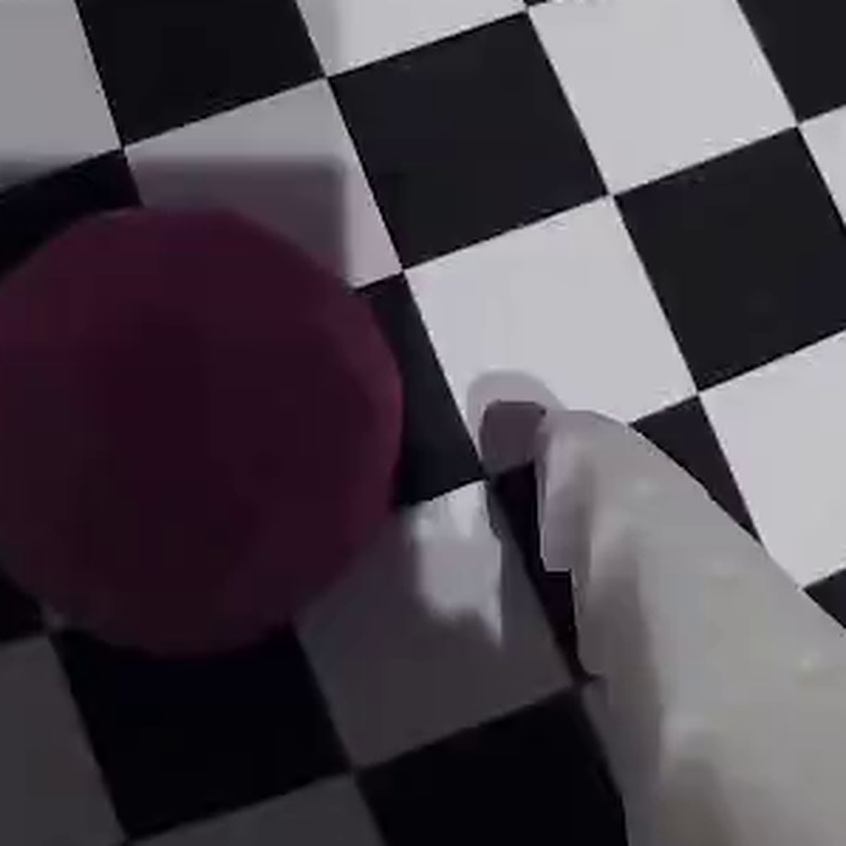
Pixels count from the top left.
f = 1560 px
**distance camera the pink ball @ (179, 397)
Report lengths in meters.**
roughly 0.107 m

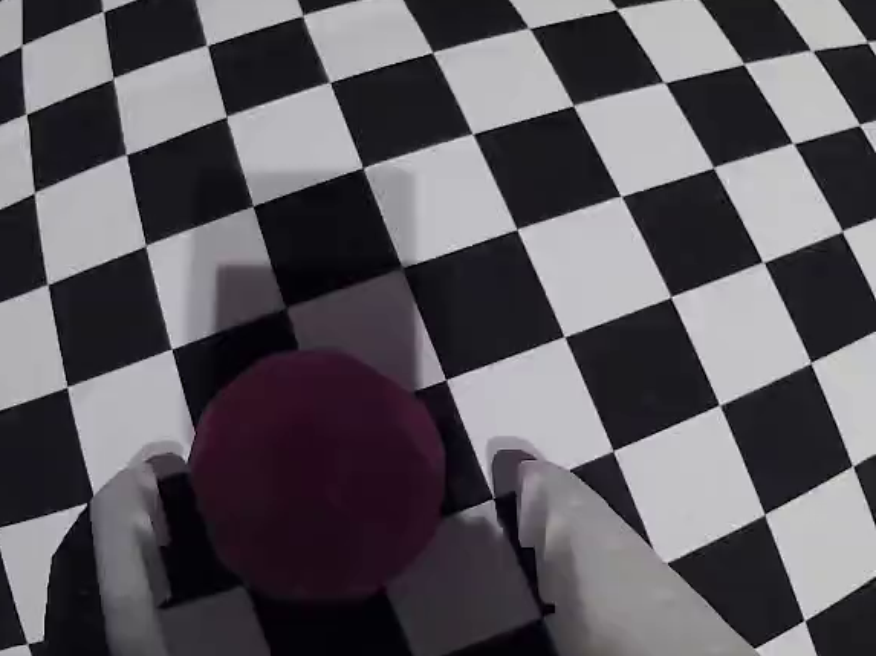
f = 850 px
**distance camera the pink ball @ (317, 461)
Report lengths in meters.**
roughly 0.099 m

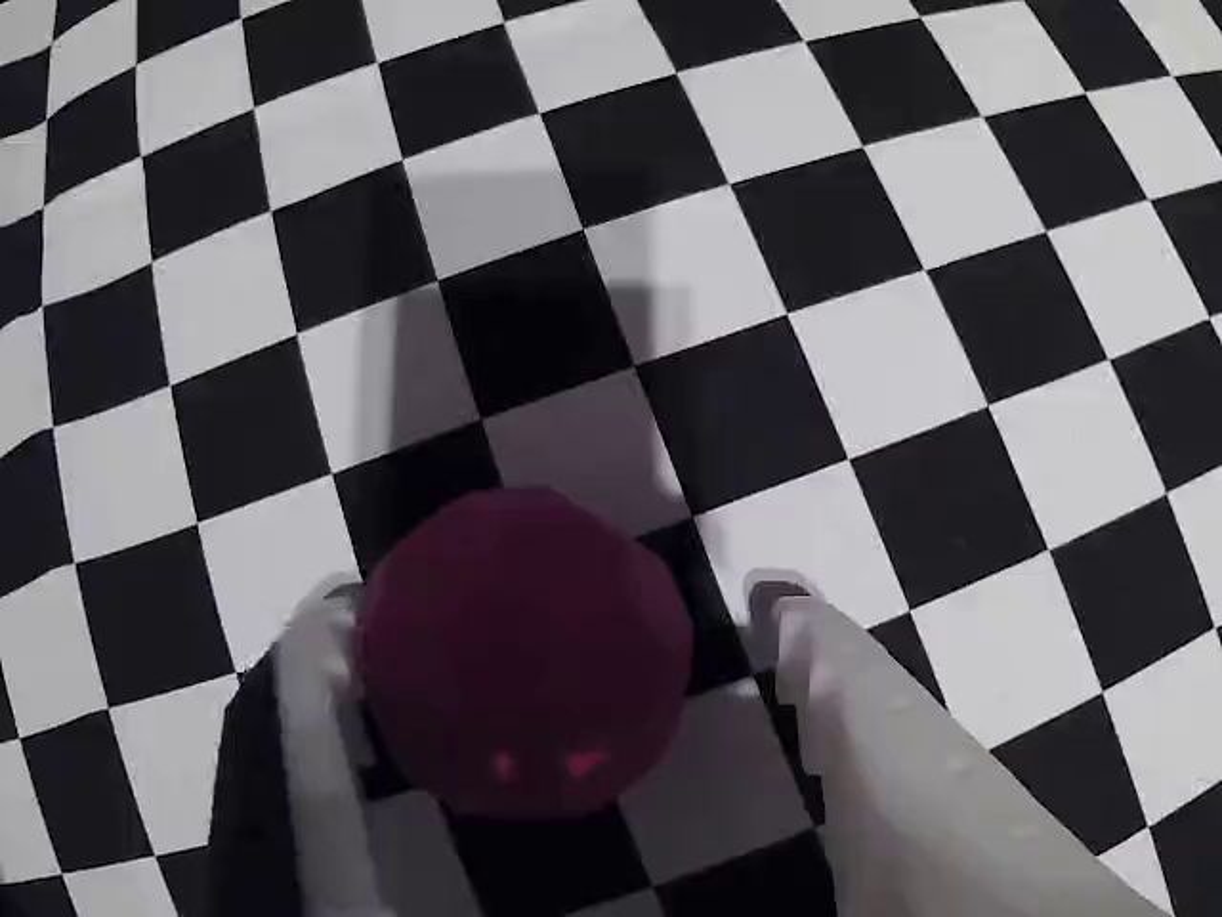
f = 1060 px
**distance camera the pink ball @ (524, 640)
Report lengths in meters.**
roughly 0.093 m

